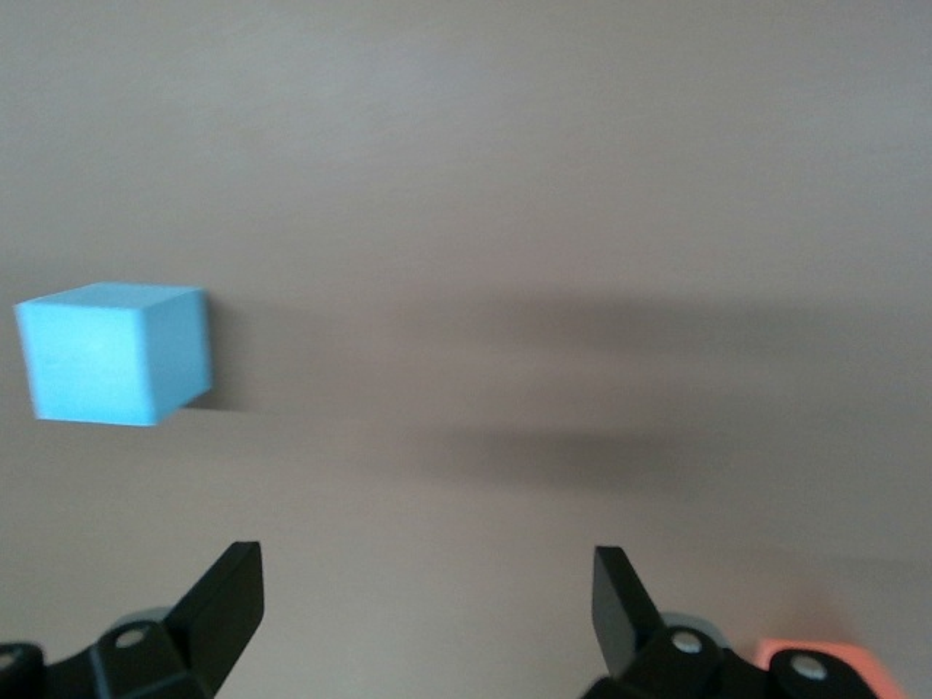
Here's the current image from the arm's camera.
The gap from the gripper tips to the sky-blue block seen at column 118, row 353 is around 8.0 in.
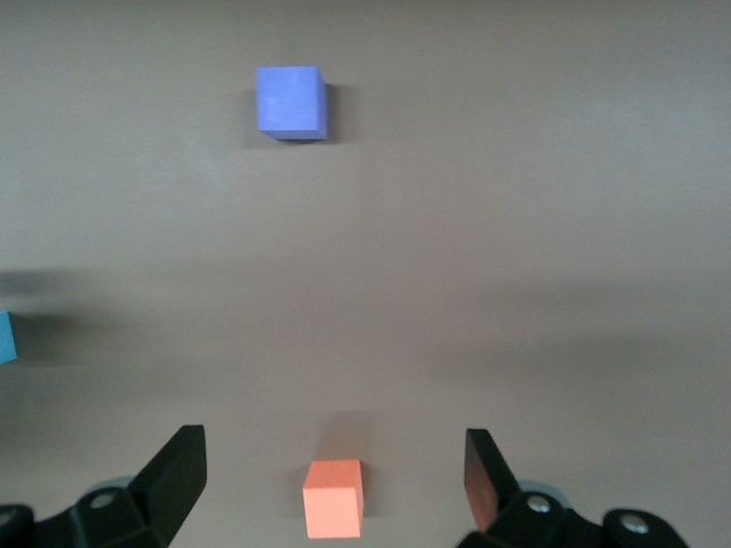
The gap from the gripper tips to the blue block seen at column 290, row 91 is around 14.1 in.
